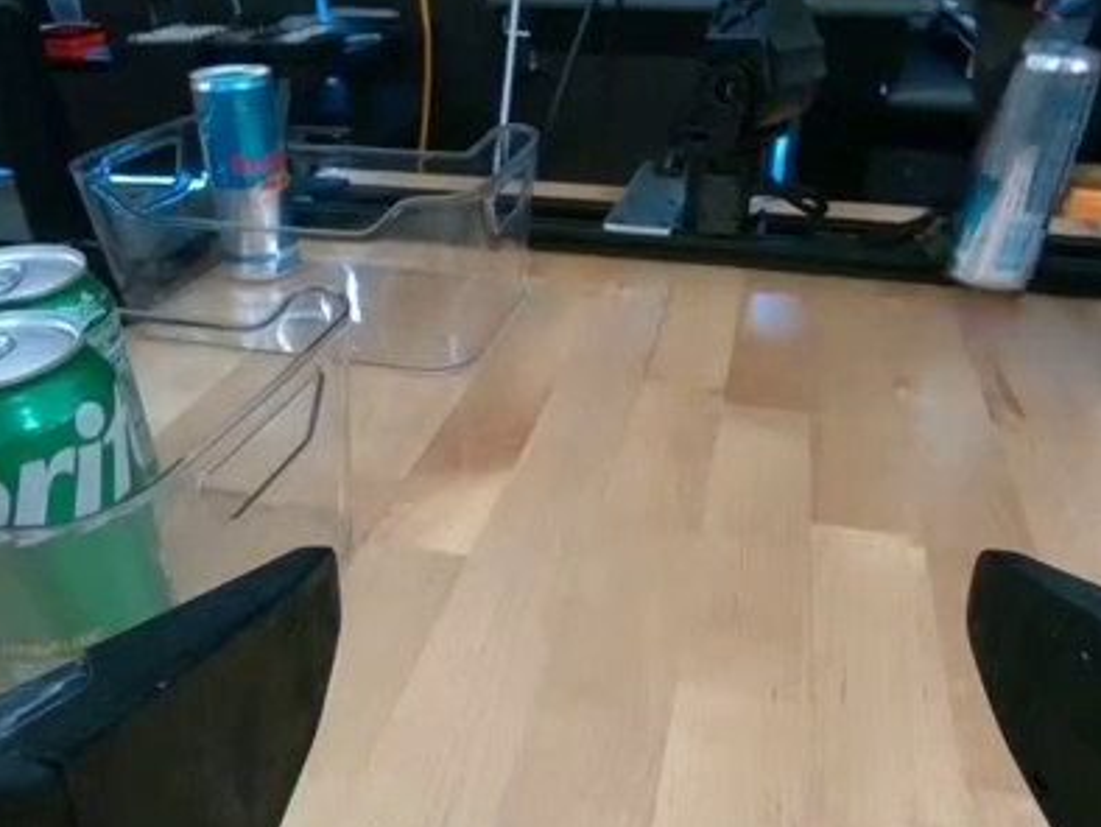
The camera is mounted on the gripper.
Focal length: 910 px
Input: If this photo were rotated 180 degrees, which side would the slim silver-blue can at (233, 88) be on, left or right?
Options: left | right
Output: right
Input: Which vertical edge of the frame is the closest one to the green soda can at (15, 440), left or right?
Options: left | right
Output: left
Input: If you had to point to where the slim silver-blue can at (233, 88) isn't, would you point right or left of centre?
Options: right | left
Output: right
Input: If a lamp at the camera lit two equally pale objects, which would get less light, the slim silver-blue can at (233, 88) or the green soda can at (15, 440)?
Options: the green soda can | the slim silver-blue can
Output: the slim silver-blue can
Input: Moving straight at a fixed speed, which of the green soda can at (15, 440) or the slim silver-blue can at (233, 88) would take the camera fewer seconds to touch?
Options: the slim silver-blue can | the green soda can
Output: the green soda can
